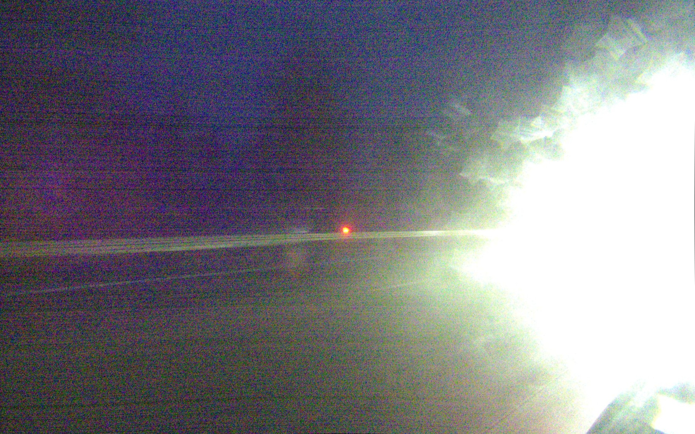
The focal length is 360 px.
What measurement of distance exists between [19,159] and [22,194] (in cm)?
119

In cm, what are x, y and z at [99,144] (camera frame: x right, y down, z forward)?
(-971, -264, 1435)

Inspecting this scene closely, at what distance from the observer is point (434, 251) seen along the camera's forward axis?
14.8 metres

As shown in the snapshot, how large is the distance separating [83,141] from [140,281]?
9.64 metres

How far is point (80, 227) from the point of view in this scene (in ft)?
33.3

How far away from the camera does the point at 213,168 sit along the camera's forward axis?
69087mm

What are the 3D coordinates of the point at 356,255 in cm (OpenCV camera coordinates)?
(48, 143, 1265)

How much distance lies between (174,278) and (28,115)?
383 inches

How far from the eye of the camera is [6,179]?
12.5 meters

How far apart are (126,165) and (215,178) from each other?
108ft

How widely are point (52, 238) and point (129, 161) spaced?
31.1 metres

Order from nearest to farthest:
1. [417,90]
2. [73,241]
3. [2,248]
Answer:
[417,90] → [2,248] → [73,241]

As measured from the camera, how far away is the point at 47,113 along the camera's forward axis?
1398 centimetres

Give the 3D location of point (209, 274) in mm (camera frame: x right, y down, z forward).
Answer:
(-3226, 1428, 8677)

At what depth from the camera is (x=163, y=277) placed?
26.7ft

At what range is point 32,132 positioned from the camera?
12.7 m

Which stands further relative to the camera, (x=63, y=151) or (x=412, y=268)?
(x=63, y=151)

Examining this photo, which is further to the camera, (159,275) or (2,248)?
(2,248)

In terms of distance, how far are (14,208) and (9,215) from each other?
31 centimetres

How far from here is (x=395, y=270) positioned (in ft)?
30.8

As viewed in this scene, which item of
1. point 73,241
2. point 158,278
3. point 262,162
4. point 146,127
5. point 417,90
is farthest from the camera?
point 262,162

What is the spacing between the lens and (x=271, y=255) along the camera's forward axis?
1270 cm

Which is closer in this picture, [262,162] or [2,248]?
[2,248]
